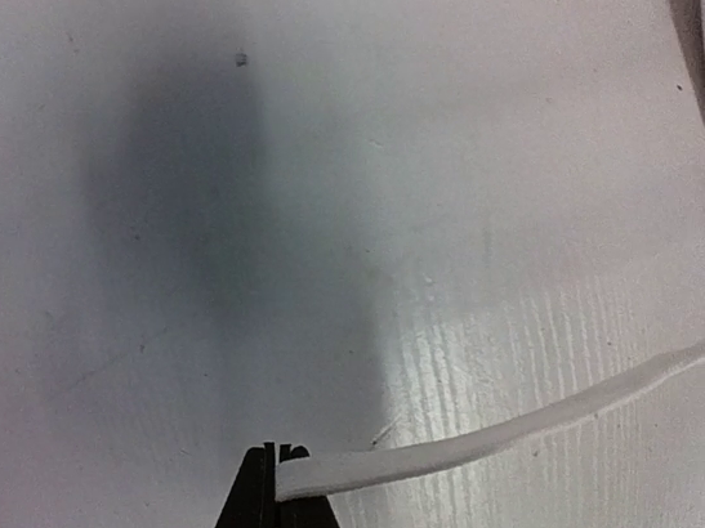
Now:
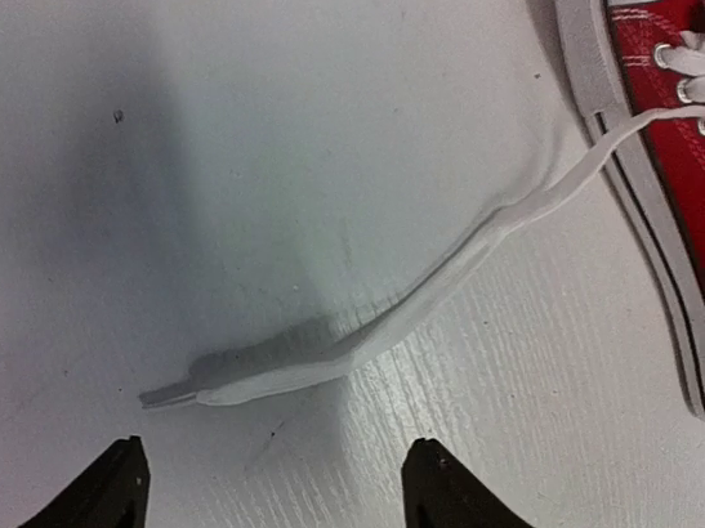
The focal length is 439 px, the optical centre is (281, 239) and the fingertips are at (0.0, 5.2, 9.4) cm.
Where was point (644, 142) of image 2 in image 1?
out of view
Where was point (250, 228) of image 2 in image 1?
[386, 205]
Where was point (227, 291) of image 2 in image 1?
[353, 275]
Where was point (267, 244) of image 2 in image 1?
[404, 225]
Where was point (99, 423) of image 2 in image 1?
[174, 410]
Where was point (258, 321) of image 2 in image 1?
[386, 311]
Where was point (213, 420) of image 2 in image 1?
[313, 421]
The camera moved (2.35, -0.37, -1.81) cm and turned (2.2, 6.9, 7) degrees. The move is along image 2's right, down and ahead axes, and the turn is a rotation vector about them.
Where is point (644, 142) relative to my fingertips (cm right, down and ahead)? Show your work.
In image 1: out of view, so can't triangulate
Depth ≈ 11.7 cm
Right of the camera ≈ 13.0 cm
Down from the camera ≈ -3.5 cm
From the fingertips = (right, down, depth) - fingertips = (13.0, -3.5, 11.7) - (0.0, 5.2, 9.4) = (13.0, -8.7, 2.3) cm
Is that point where the fingertips would close? no
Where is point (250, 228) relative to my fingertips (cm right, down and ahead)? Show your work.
In image 1: (386, 205)
Lens distortion: small
Without the rotation = (386, 205) rotated by (-2.2, -6.9, -7) degrees = (328, 213)
Parallax in x = 328 - 250 = 78 px
Pixels from centre = 328 - 281 = 47 px
Depth = (focal length × move right - pixels from centre × move ahead) / parallax = (439 × 2.35 - 47 × (-1.81)) / 78 = (1031.65 - (-85.07)) / 78 = 1116.72 / 78 = 14.3 cm
Right of the camera = (x - centre x) × depth / focal length = (250 - 281) × 14.3 / 439 = -1.0 cm
Down from the camera = (y - centre y) × depth / focal length = (228 - 239) × 14.3 / 439 = -0.4 cm
From the fingertips = (right, down, depth) - fingertips = (-1.0, -0.4, 14.3) - (0.0, 5.2, 9.4) = (-1.0, -5.6, 4.9) cm
Is that point where the fingertips would close? no
